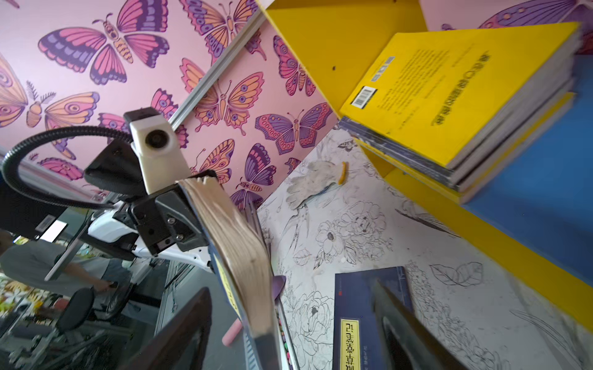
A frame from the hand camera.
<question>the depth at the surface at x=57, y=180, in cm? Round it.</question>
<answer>Approx. 63 centimetres.</answer>
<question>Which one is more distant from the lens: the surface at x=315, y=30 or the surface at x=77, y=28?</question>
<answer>The surface at x=77, y=28.</answer>
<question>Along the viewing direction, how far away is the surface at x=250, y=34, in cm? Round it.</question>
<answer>Approx. 60 centimetres.</answer>
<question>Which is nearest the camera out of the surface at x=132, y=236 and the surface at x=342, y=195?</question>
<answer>The surface at x=132, y=236.</answer>
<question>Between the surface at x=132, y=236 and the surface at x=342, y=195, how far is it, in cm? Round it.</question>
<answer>Approx. 46 centimetres.</answer>
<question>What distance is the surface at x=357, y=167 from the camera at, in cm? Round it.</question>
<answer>Approx. 58 centimetres.</answer>
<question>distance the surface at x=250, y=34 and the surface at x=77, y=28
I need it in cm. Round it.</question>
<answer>Approx. 42 centimetres.</answer>
